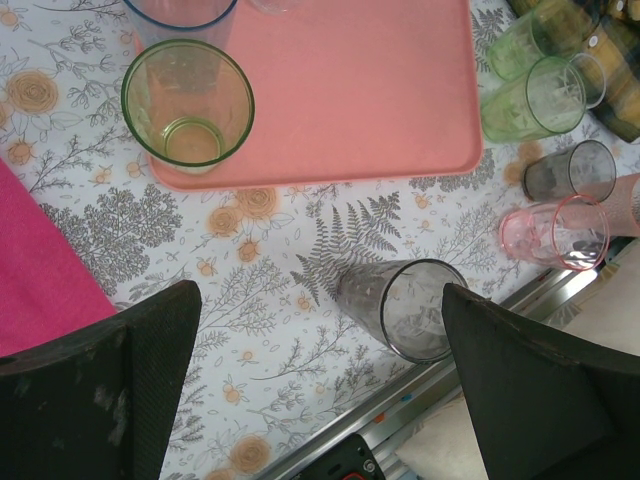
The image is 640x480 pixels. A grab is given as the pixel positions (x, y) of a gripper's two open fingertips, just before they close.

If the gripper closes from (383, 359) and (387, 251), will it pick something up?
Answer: Yes

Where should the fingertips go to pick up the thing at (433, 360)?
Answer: [[348, 314], [437, 293]]

